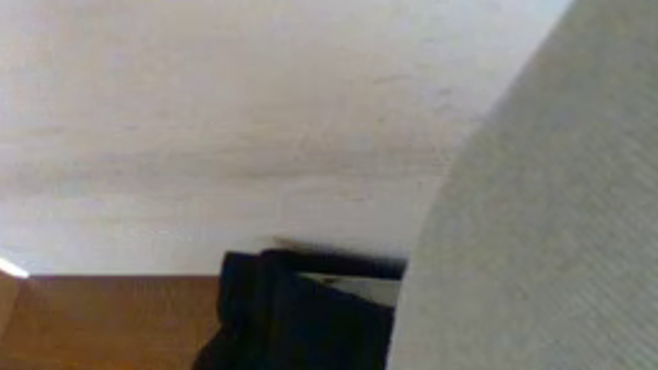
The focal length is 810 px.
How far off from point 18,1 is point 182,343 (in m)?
0.267

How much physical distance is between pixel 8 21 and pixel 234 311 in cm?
21.1

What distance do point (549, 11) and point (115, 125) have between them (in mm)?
212

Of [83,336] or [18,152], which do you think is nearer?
[18,152]

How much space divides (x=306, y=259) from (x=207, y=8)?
0.205 m

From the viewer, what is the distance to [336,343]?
42.4 centimetres

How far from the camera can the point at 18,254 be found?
580mm

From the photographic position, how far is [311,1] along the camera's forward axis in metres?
0.278

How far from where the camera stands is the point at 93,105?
37.3 cm

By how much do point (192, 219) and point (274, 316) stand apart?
0.233 feet

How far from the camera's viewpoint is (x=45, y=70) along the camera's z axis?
0.356 m

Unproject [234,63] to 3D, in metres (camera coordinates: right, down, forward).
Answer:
(-0.034, -0.046, 0.321)

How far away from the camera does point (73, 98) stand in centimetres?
37.3

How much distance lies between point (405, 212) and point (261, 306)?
110mm

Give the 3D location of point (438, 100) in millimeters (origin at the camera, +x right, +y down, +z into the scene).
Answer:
(43, -32, 312)

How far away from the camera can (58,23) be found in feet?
1.061

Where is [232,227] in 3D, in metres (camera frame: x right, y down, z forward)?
(-0.052, 0.024, 0.464)

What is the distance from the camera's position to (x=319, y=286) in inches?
17.38

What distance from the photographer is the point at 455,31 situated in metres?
0.275
